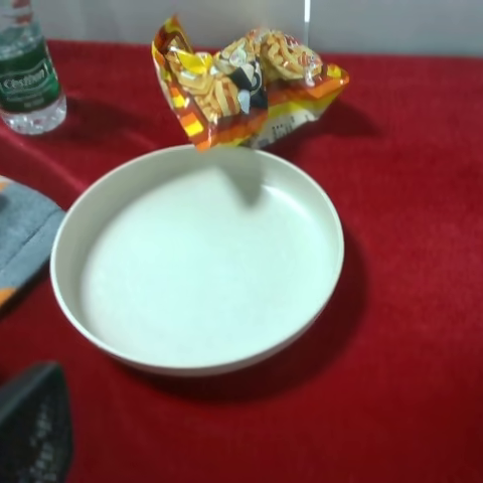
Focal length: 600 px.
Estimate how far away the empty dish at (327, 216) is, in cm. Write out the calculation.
True size: about 20.4 cm
Edge pixels: (52, 254), (341, 267)
Size in the image = sqrt((341 - 52)^2 + (267 - 254)^2) = 289 px
Distance = focal length * true size / size in the image = 600 * 20.4 / 289 = 42.4 cm
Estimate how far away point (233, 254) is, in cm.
46.9
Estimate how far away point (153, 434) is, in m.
0.381
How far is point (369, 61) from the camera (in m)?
0.638
